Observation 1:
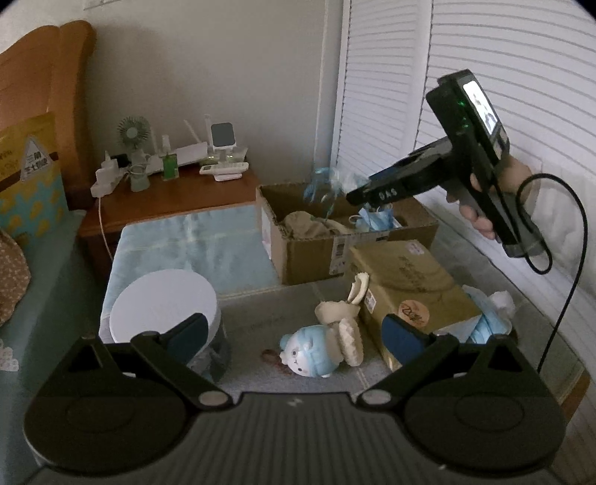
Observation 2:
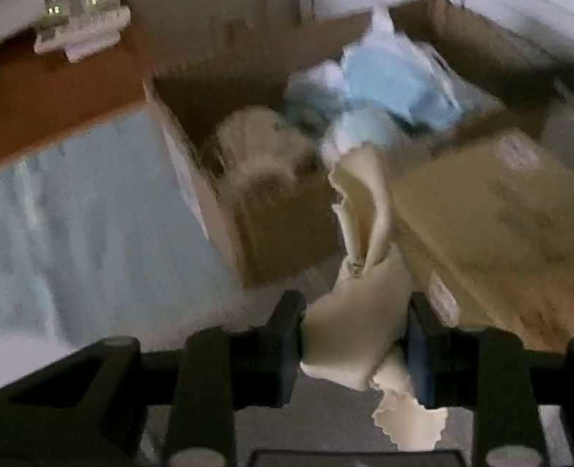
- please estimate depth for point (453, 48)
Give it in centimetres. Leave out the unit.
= 37.3
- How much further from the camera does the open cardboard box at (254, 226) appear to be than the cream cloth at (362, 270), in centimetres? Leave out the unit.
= 11.5
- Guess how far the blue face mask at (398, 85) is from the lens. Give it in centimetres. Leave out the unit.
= 28.3
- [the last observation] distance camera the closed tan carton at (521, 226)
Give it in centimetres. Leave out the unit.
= 22.2
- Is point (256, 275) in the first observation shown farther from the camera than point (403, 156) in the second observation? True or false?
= true
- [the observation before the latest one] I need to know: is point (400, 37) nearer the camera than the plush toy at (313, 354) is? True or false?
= false
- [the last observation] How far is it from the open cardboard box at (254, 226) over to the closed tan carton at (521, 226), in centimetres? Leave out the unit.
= 12.2
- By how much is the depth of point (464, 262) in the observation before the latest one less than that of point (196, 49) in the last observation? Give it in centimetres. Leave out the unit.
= 62.2
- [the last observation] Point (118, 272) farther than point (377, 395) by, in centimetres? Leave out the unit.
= 6.7
